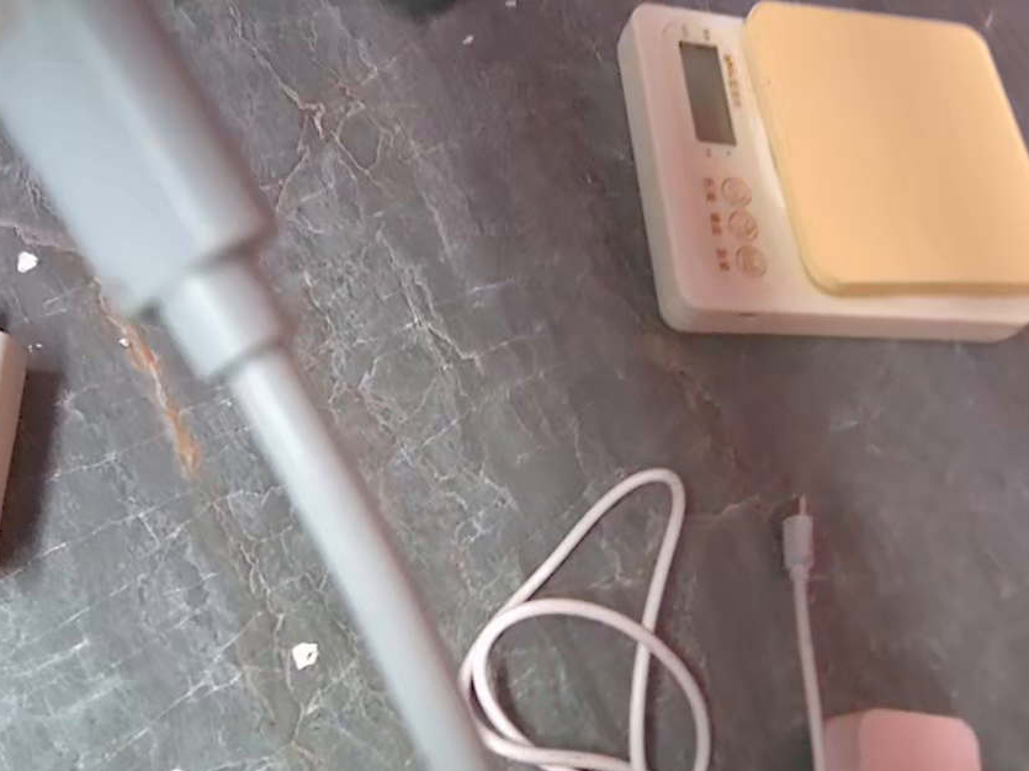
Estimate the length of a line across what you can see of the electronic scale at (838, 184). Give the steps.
Actual size ≈ 13.7 cm
Opposite edges: (837, 335), (848, 11)
Size in the image = √((848 − 837)² + (335 − 11)²) = 324 px
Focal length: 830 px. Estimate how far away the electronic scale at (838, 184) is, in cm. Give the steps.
Distance from the camera = focal length × actual size ÷ size in the image = 830 × 13.7 ÷ 324 = 35.1 cm
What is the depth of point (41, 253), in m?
0.260
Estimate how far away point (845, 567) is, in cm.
30.6
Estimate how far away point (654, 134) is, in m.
0.324
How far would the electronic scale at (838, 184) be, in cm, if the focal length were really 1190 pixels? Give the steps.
Distance from the camera = focal length × actual size ÷ size in the image = 1190 × 13.7 ÷ 324 = 50.3 cm
